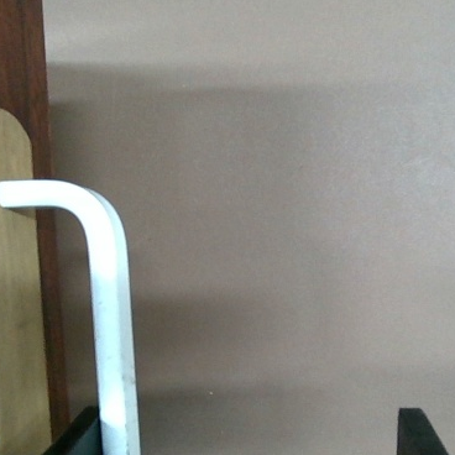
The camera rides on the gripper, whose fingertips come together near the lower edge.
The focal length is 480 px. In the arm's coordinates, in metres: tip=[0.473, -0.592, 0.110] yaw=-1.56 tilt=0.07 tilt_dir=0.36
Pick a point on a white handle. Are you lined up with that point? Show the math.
White handle: pixel (105, 238)
Spot straight below the gripper: (275, 356)
Offset right in the image ≈ -0.038 m
Offset up in the image ≈ 0.068 m
Image right, in the arm's axes = (cos(yaw), sin(yaw)) = (cos(-1.56), sin(-1.56)) = (0.011, -1.000)
Image up, in the arm's axes = (-sin(yaw), cos(yaw)) = (1.000, 0.011)
Move = offset right × image right + offset up × image up = -0.038 × (0.011, -1.000) + 0.068 × (1.000, 0.011) = (0.068, 0.039) m
Goal = tip + move = (0.473, -0.592) + (0.068, 0.039) = (0.541, -0.553) m
Length of the move = √(0.068² + 0.039²) = 0.078 m
Lined up (within 0.02 m)? 0.078 ≥ 0.02, so no
